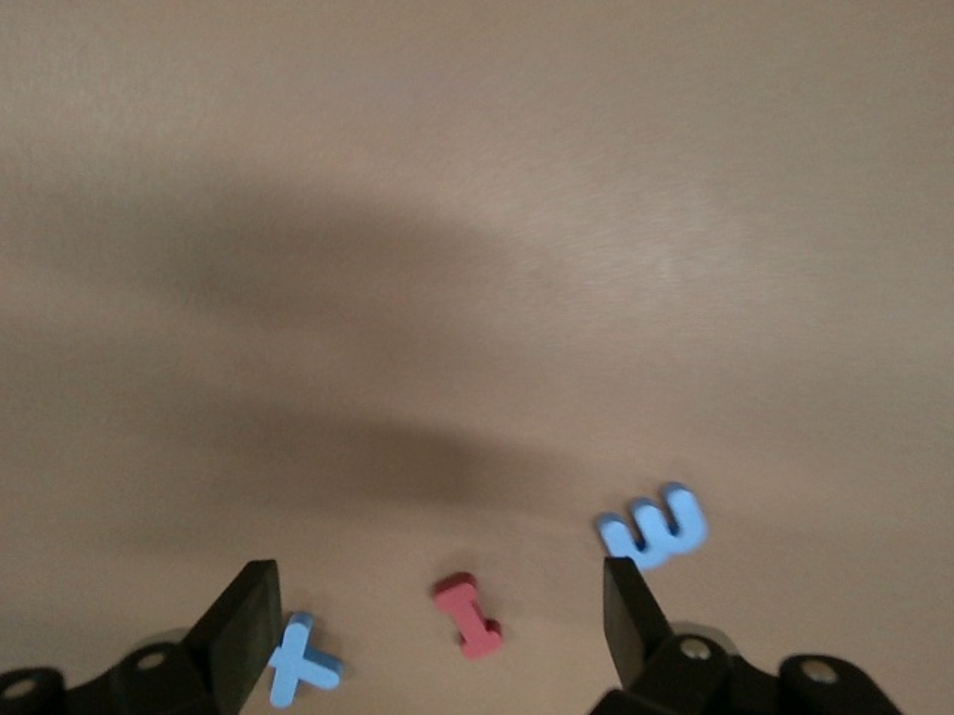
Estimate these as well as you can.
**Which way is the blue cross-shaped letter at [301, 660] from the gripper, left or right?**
Left

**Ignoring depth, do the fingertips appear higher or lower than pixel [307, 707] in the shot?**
Higher

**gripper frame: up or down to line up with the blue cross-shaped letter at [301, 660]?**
Down

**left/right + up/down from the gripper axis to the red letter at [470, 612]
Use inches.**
Right 0.3 in, then down 1.9 in

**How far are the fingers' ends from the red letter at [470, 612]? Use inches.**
3.0 in

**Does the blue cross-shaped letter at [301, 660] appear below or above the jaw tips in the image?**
Below

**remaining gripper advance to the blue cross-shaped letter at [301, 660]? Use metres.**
0.057 m

